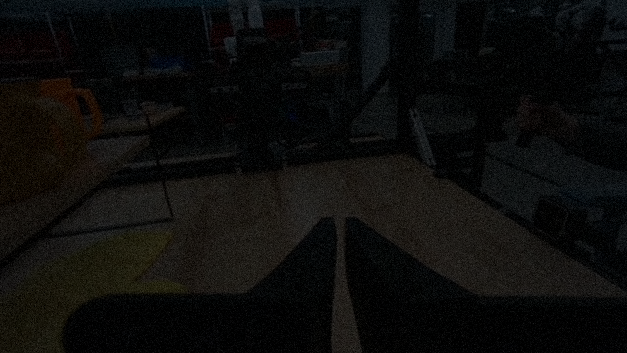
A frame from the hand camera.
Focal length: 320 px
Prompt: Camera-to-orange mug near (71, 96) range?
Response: 14.9 inches.

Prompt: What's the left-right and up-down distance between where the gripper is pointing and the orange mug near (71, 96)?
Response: 12.1 inches left and 0.8 inches up.

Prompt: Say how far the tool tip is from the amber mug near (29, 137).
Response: 12.0 inches.

